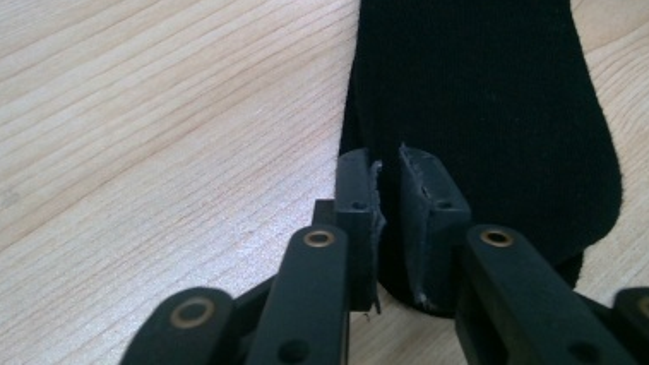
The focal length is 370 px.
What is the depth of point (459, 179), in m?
0.106
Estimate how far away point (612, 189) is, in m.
0.111
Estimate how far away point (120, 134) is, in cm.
13.1
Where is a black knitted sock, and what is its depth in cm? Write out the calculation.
Position in the image: (470, 88)
Opposite edges: (343, 133), (598, 104)
Apparent size = √((598 - 343)² + (133 - 104)²) = 257 px
Actual size ≈ 8.8 cm
Depth = focal length · actual size / apparent size = 370 · 8.8 / 257 = 12.7 cm
